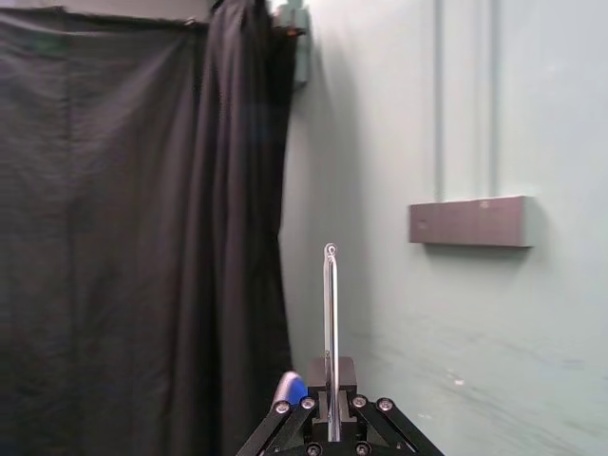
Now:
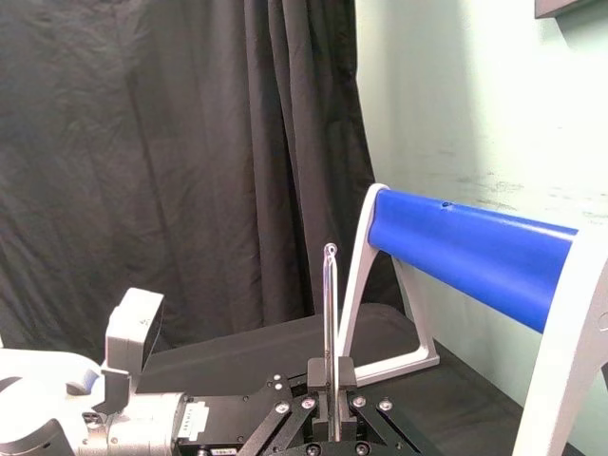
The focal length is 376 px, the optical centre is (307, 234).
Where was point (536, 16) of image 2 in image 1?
[410, 241]
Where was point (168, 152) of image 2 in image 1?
[95, 277]
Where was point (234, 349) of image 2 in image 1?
out of view
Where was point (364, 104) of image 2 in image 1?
[284, 246]
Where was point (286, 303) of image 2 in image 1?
[194, 439]
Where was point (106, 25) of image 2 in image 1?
[59, 157]
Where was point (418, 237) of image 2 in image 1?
hidden
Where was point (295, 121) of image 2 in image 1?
[226, 276]
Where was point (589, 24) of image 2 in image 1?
[441, 254]
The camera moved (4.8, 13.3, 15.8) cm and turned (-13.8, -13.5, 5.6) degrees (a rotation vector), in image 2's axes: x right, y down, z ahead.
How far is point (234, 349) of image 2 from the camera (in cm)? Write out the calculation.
Same point in image 1: out of view, so can't triangulate
Depth by eye ≈ 65.2 cm
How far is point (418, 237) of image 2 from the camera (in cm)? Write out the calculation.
Same point in image 1: hidden, so can't triangulate
Depth by eye ≈ 37.8 cm
